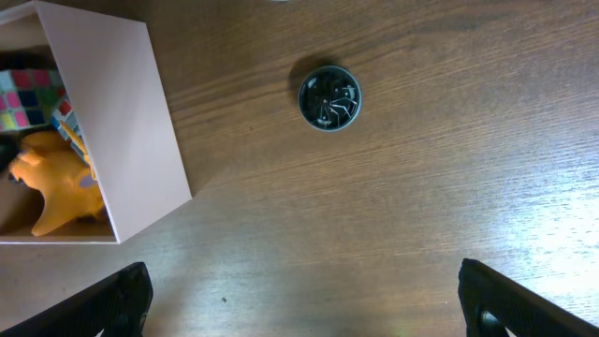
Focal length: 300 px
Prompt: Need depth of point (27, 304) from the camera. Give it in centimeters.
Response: About 51.4 cm.

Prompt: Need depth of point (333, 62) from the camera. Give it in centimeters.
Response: About 26.4 cm.

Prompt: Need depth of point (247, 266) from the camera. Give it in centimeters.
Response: About 35.5 cm.

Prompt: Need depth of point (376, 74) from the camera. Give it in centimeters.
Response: About 25.7 cm.

